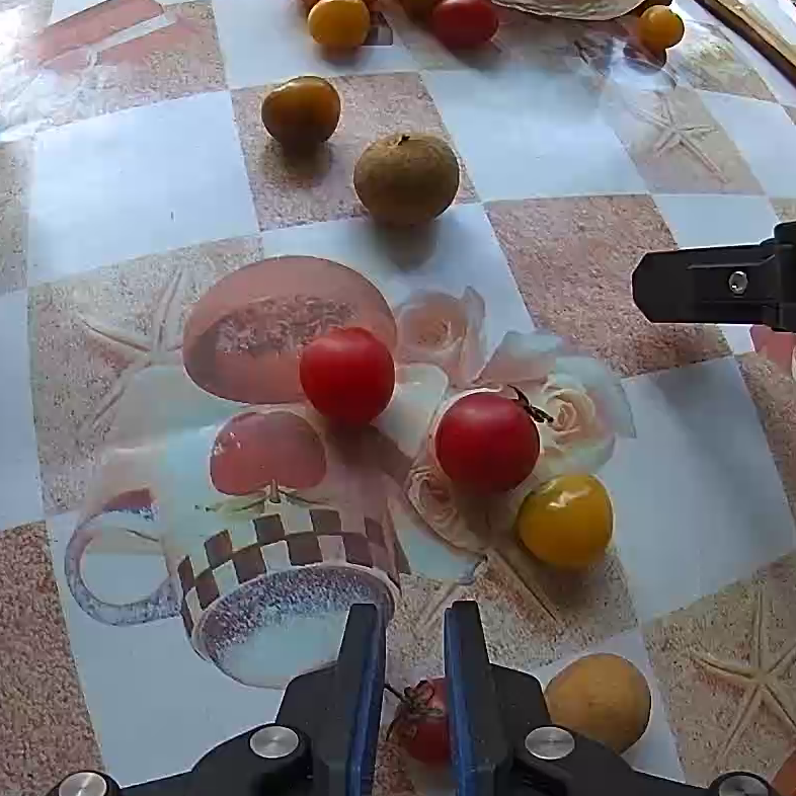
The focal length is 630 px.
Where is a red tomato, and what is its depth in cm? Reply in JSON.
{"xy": [345, 369], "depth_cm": 13.4}
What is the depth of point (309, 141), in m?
0.17
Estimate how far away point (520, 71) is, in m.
0.20
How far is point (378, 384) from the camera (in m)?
0.14
